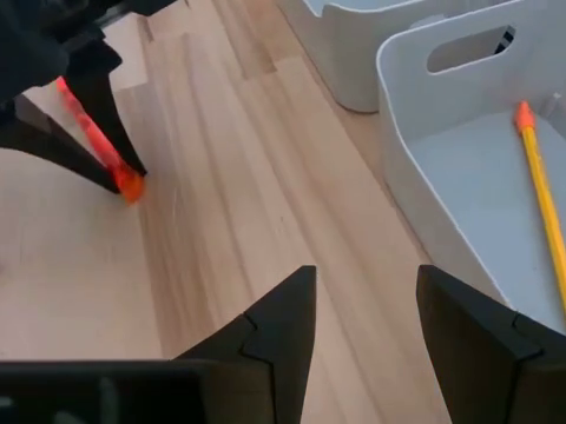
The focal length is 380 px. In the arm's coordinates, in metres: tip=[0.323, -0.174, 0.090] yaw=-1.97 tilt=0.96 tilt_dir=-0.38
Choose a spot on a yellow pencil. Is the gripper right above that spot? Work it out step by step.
Yellow pencil: pixel (524, 116)
Where the gripper would land: (363, 360)
Gap right in the image ≈ 0.110 m
Gap up in the image ≈ 0.148 m
Image right, in the arm's axes = (cos(yaw), sin(yaw)) = (cos(-1.97), sin(-1.97)) = (-0.389, -0.921)
Image up, in the arm's axes = (-sin(yaw), cos(yaw)) = (0.921, -0.389)
Move = gap right × image right + gap up × image up = 0.110 × (-0.389, -0.921) + 0.148 × (0.921, -0.389) = (0.094, -0.159) m
New position = tip + move = (0.323, -0.174) + (0.094, -0.159) = (0.417, -0.333) m
Distance to move = √(0.094² + (-0.159)²) = 0.185 m
Lined up (within 0.02 m)? 0.185 ≥ 0.02, so no
